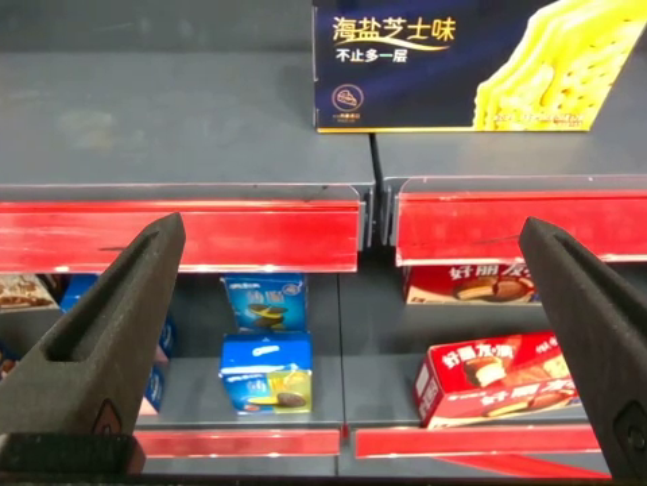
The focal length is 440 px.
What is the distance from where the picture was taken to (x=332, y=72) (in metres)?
0.225

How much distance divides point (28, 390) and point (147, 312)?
0.099ft

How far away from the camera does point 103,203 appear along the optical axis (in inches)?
8.92

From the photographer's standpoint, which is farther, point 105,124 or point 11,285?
point 11,285

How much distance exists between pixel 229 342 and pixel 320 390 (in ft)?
0.548

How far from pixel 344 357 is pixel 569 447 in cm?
31.7

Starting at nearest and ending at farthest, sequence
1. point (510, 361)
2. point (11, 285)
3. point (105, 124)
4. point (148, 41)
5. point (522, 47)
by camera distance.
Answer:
point (522, 47) < point (105, 124) < point (148, 41) < point (510, 361) < point (11, 285)

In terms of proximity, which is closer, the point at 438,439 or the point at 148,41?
the point at 148,41

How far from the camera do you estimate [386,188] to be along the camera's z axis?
0.746ft

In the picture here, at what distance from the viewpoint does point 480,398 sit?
1.581 feet

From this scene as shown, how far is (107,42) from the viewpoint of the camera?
330 mm

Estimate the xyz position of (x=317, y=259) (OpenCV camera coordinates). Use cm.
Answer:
(-0.3, 0.9, 24.0)

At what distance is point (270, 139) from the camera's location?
0.250 m

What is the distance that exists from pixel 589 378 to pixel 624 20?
190 millimetres

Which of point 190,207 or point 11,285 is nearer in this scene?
point 190,207

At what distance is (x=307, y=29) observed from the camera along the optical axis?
0.331m

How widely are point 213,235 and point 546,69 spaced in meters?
0.191

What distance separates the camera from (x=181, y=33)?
0.337m

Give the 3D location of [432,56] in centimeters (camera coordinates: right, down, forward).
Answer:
(5.4, -9.3, 21.8)

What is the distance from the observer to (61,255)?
0.238m

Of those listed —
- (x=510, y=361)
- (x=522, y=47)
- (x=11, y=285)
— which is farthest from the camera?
(x=11, y=285)

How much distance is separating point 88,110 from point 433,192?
0.711ft

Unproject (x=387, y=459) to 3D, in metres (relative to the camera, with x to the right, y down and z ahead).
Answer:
(0.088, 0.297, 0.601)
